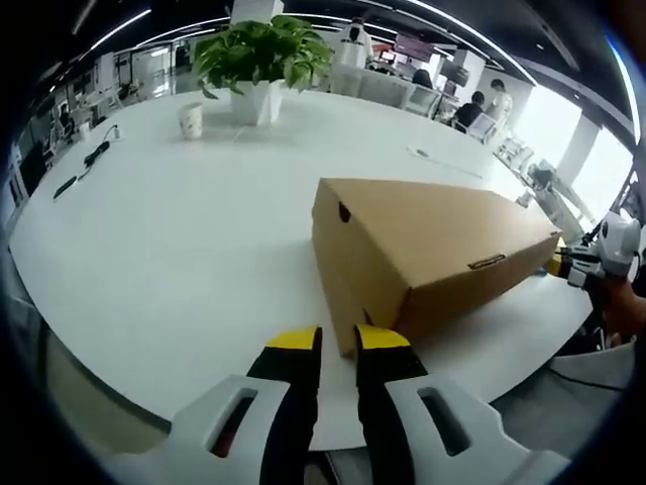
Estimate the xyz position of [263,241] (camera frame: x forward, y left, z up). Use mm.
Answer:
(254, 84, -9)

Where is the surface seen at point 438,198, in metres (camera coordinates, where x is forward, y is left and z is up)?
(0.168, -0.092, 0.031)

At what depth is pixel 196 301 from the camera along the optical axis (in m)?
0.19

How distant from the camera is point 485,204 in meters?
0.18

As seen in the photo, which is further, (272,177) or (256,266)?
(272,177)

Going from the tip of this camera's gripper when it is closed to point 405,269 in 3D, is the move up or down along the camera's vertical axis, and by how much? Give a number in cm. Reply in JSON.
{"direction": "up", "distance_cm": 3.5}

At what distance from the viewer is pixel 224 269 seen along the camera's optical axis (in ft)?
0.72

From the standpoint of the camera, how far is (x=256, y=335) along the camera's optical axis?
0.590 feet

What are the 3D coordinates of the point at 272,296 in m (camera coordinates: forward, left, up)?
(0.211, 0.063, -0.064)

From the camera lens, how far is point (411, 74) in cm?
248.7

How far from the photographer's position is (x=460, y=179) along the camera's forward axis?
501 millimetres

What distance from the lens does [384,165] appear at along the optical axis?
44.3 cm

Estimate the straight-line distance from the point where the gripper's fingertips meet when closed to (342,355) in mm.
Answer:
86

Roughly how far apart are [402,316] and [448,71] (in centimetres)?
426.3

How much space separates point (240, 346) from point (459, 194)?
0.871ft

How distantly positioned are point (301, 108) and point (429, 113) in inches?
94.04

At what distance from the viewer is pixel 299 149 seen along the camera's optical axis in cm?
42.6

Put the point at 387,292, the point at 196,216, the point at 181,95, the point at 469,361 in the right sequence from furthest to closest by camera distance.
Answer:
the point at 181,95, the point at 196,216, the point at 469,361, the point at 387,292

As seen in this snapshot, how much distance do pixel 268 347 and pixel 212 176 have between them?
0.34m

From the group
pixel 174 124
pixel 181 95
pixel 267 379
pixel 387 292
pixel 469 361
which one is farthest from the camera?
pixel 181 95

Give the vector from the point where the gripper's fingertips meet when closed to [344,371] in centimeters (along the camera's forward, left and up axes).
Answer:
(4.8, -1.4, -7.8)

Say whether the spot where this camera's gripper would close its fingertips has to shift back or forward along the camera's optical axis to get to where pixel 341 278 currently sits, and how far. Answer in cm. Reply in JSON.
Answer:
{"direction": "forward", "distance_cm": 3.3}

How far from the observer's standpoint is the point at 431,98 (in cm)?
206.8

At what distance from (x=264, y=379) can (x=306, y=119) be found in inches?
25.11

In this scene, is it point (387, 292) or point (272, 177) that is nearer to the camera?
point (387, 292)

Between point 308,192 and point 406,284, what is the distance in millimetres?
273

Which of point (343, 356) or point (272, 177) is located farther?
point (272, 177)
